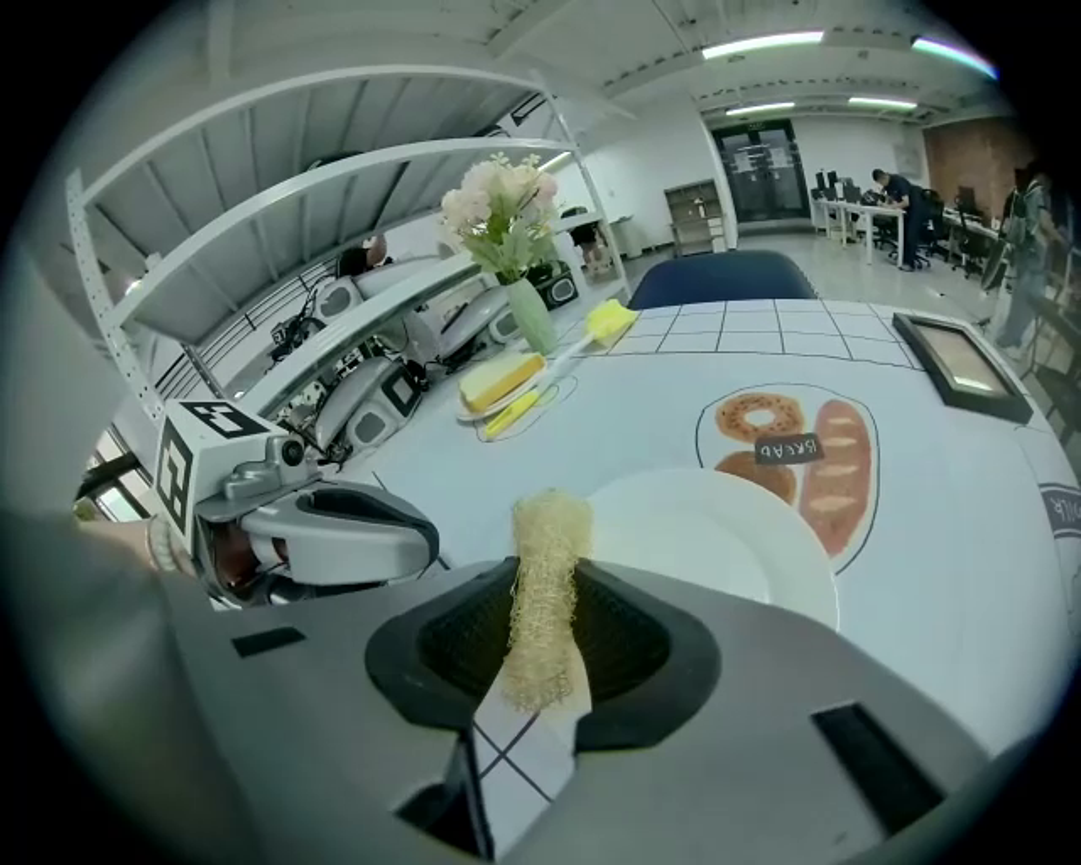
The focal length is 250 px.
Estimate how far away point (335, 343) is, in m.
0.506
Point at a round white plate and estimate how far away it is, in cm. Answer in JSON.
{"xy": [703, 527], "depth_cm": 12.0}
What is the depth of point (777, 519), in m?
0.098
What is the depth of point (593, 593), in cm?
8.1
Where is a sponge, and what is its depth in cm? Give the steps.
Location: (497, 377)
Edges: (463, 400), (531, 353)
Apparent size = sqrt((531 - 463)**2 + (400 - 353)**2) = 83 px
Real size ~ 10.8 cm
Depth = focal length * real size / apparent size = 250 * 10.8 / 83 = 32.5 cm
